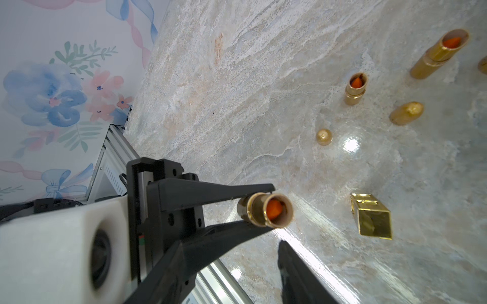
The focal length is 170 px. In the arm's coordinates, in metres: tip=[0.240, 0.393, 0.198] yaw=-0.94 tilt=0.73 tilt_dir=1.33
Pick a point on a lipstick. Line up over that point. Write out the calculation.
Lipstick: at (265, 211)
Going straight down, the gripper lands at: (245, 240)
Error right in the picture ≈ 0.019 m
Error up in the picture ≈ 0.021 m
Picture right, in the arm's axes = (cos(yaw), sin(yaw)) = (cos(-0.94), sin(-0.94)) = (0.590, -0.808)
Picture up, in the arm's axes = (-sin(yaw), cos(yaw)) = (0.808, 0.590)
Move = error right × picture right + error up × picture up = 0.019 × (0.590, -0.808) + 0.021 × (0.808, 0.590) = (0.028, -0.003) m
Target = tip + move = (0.240, 0.393) + (0.028, -0.003) = (0.268, 0.390) m
Length of the move = √(0.028² + (-0.003)²) = 0.028 m
Lined up before the move (within 0.02 m)? 0.028 ≥ 0.02, so no
